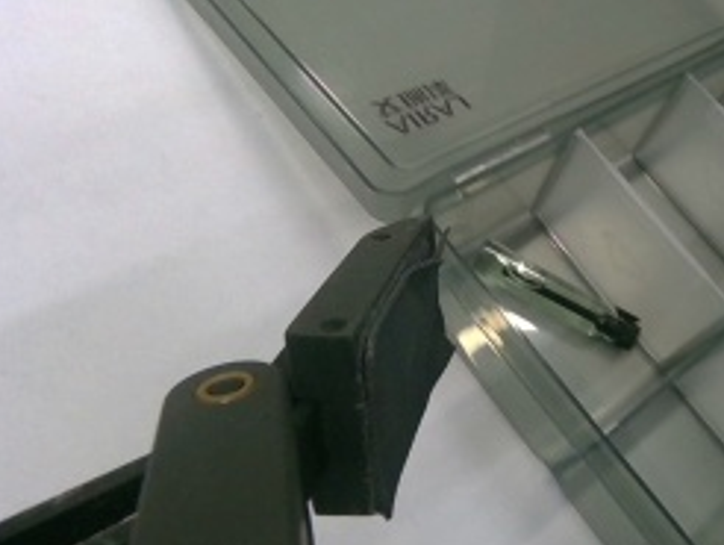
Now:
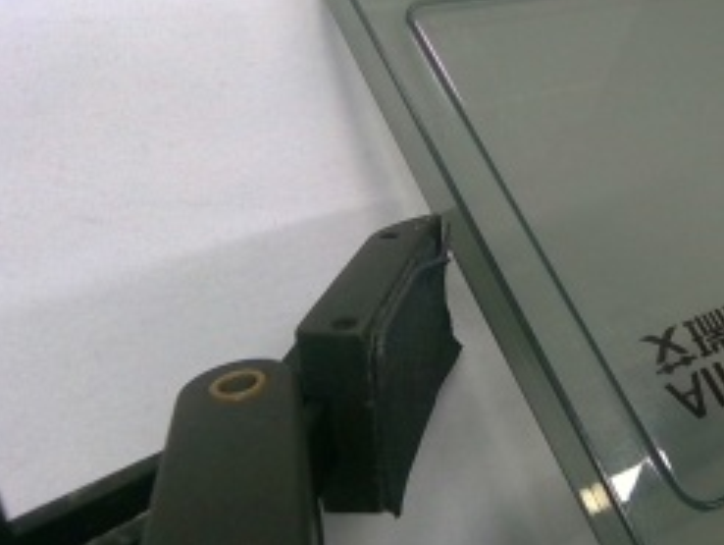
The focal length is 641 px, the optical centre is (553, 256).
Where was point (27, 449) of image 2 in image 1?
[35, 204]
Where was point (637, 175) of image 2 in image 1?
[382, 40]
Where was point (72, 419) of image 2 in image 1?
[55, 190]
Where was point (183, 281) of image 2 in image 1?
[103, 122]
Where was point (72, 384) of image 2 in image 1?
[51, 175]
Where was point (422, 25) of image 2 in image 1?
out of view
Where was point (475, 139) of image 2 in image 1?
[271, 33]
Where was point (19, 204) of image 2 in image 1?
out of view
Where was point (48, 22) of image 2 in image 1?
out of view
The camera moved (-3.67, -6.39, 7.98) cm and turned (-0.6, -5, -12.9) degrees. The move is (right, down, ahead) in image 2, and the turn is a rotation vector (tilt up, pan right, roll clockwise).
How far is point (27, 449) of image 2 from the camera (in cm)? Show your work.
Same point in image 1: (35, 204)
Lens distortion: small
Corrected for the turn = (35, 204) rotated by (0.6, 5, 12.9) degrees = (144, 99)
Shift in y = 99 - 449 = -350 px
Pixels from centre = 99 - 256 = -157 px
Depth = (focal length * move down - pixels from centre * move ahead) / shift = (641 * (-6.39) - (-157) * 7.98) / (-350) = (-4095.99 - (-1252.86)) / (-350) = -2843.13 / (-350) = 8.1 cm
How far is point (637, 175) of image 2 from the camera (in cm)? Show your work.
Same point in image 1: (382, 40)
Lens distortion: small
Corrected for the turn = (382, 40) rotated by (0.6, 5, 12.9) degrees = (492, 10)
Shift in y = 10 - 175 = -165 px
Pixels from centre = 10 - 256 = -246 px
Depth = (focal length * move down - pixels from centre * move ahead) / shift = (641 * (-6.39) - (-246) * 7.98) / (-165) = (-4095.99 - (-1963.08)) / (-165) = -2132.91 / (-165) = 12.9 cm
